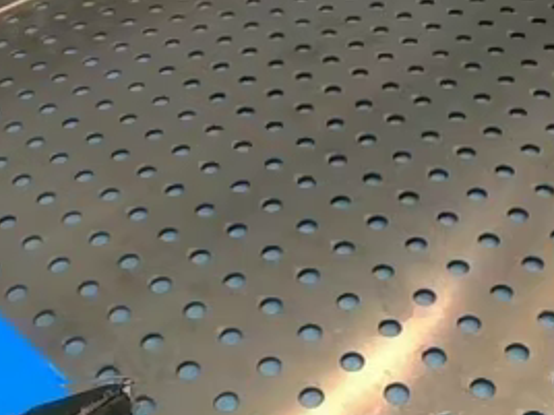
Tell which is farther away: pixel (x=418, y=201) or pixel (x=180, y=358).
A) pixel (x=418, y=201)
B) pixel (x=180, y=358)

A)

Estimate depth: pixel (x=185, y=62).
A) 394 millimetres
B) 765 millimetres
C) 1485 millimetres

A)

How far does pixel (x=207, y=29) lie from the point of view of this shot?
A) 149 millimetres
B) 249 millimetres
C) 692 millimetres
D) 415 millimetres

D)

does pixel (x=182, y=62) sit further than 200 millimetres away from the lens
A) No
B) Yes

B)

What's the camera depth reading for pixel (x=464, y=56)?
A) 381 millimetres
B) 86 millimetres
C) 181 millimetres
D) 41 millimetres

A)

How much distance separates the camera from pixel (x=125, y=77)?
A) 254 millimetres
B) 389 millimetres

B)

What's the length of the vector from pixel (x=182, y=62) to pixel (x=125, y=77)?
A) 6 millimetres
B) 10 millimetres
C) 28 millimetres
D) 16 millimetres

C)

